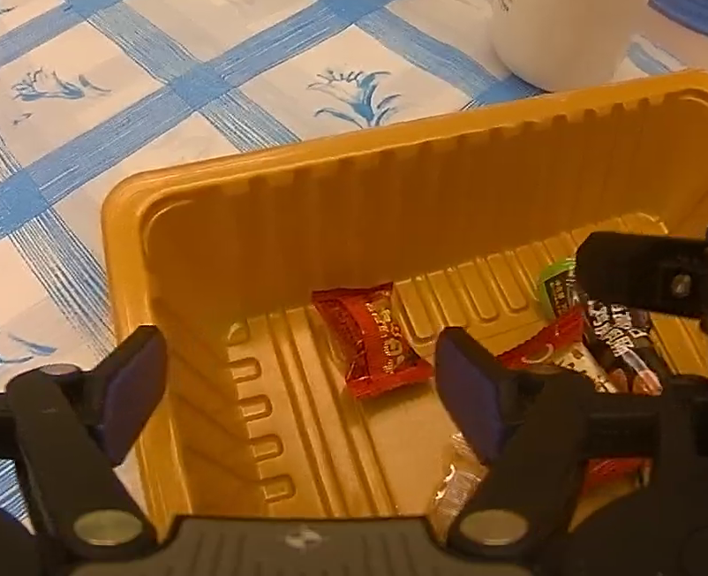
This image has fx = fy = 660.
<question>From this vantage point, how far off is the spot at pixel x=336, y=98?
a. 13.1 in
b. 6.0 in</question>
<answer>a</answer>
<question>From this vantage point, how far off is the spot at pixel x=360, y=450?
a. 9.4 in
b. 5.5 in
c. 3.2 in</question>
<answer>a</answer>
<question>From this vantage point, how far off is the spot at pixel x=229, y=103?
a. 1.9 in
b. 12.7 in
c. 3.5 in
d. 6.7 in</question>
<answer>b</answer>
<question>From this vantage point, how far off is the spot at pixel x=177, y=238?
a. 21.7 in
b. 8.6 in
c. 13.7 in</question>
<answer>b</answer>
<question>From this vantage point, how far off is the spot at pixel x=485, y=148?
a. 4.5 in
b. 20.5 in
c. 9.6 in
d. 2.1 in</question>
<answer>c</answer>
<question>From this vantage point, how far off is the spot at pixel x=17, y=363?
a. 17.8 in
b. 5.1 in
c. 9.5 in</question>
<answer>c</answer>
